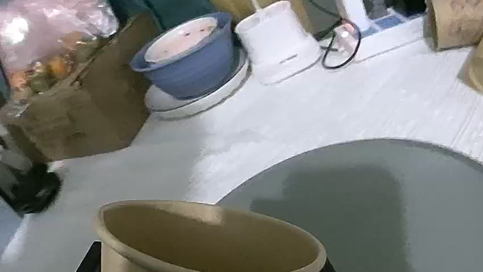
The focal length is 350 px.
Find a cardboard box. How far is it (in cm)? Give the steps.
Location: (77, 112)
Opposite edges: (75, 69), (128, 145)
Size in the image = sqrt((128 - 75)^2 + (145 - 69)^2) = 93 px
Actual size ≈ 13.8 cm
Depth = focal length * actual size / size in the image = 350 * 13.8 / 93 = 51.9 cm
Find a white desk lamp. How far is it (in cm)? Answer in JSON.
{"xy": [278, 48], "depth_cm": 48.6}
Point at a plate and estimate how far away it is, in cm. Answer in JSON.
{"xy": [200, 103], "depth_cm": 48.5}
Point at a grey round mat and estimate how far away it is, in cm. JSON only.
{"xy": [465, 237], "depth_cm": 19.1}
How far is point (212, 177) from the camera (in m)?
0.384
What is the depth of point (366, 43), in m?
0.403
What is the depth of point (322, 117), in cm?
37.3
